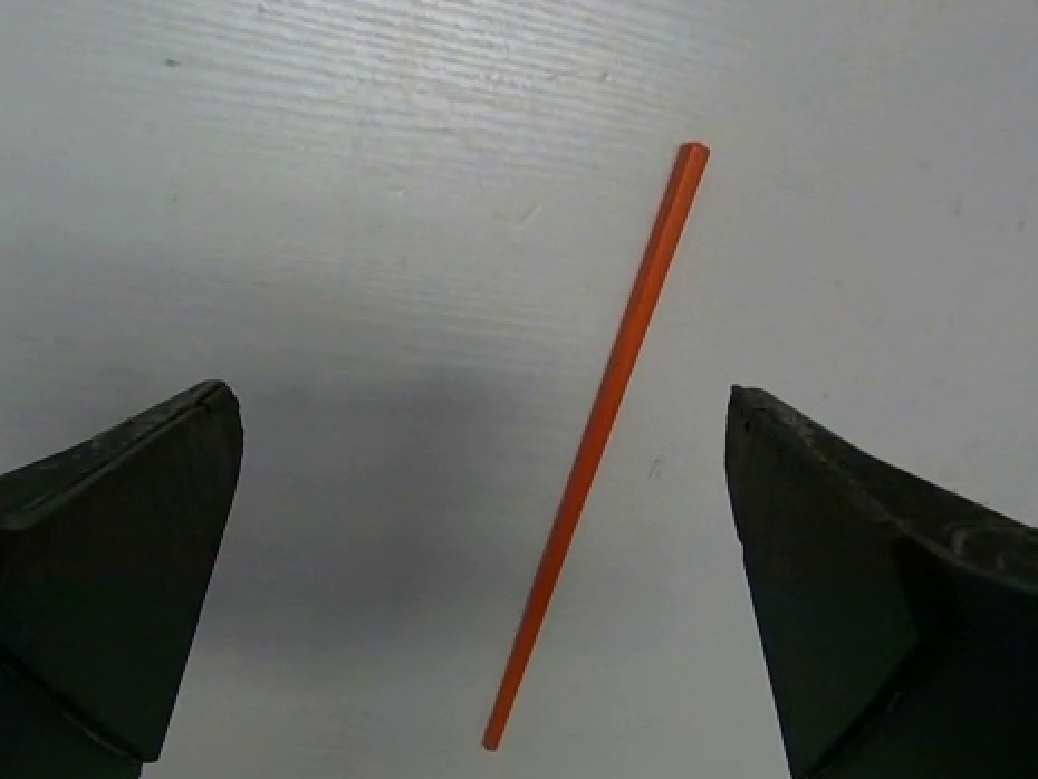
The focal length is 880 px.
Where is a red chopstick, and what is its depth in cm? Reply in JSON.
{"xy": [693, 155], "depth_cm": 24.3}
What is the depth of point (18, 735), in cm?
8.4
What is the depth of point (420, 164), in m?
0.232
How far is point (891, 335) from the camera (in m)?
0.269
